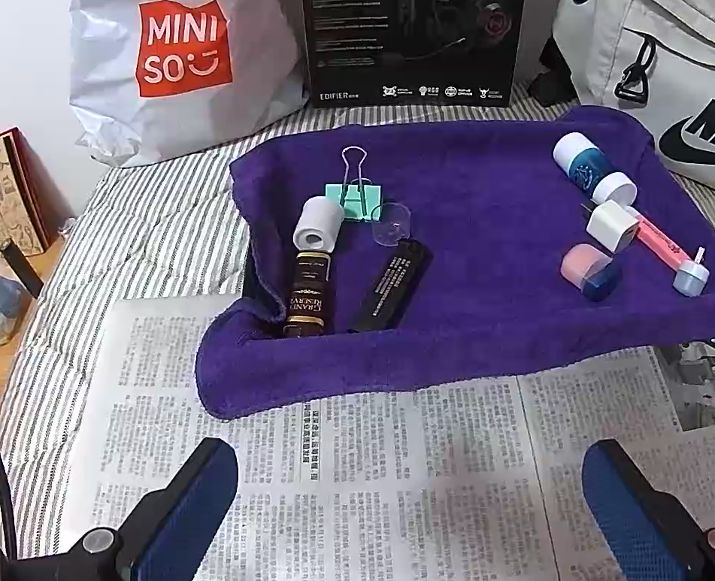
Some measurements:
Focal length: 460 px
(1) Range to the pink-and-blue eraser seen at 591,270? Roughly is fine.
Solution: approx. 27 cm
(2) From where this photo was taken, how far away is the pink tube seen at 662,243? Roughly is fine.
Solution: approx. 29 cm
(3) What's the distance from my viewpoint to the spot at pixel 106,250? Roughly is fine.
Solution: approx. 36 cm
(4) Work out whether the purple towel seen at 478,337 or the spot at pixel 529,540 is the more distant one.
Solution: the purple towel seen at 478,337
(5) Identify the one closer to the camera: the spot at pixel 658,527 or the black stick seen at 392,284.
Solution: the spot at pixel 658,527
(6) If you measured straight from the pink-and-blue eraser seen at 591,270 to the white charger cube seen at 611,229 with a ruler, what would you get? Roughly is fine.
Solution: approx. 5 cm
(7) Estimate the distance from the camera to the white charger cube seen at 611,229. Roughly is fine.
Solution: approx. 29 cm
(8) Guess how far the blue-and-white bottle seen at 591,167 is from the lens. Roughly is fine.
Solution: approx. 32 cm
